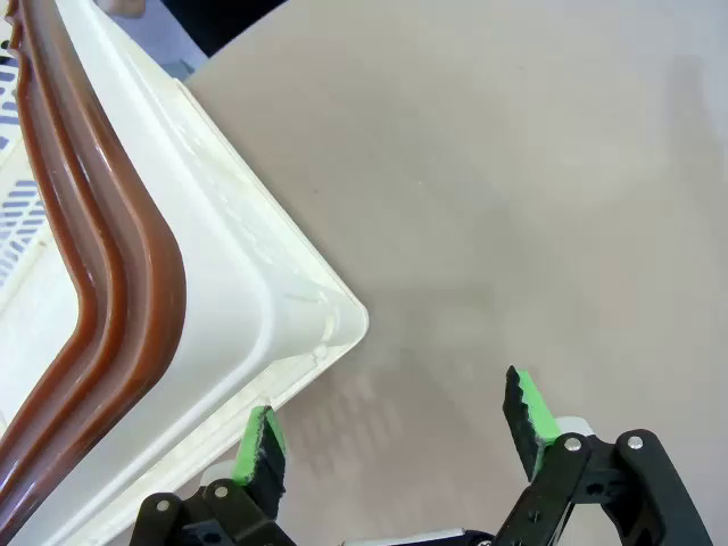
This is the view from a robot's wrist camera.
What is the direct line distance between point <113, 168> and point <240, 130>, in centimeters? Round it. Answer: 25 centimeters
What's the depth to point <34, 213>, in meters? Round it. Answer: 0.26 meters
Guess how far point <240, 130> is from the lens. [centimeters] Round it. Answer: 28 centimeters
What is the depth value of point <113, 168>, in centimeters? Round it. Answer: 6 centimeters
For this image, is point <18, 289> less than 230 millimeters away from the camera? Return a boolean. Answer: false
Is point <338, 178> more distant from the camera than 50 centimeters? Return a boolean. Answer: false
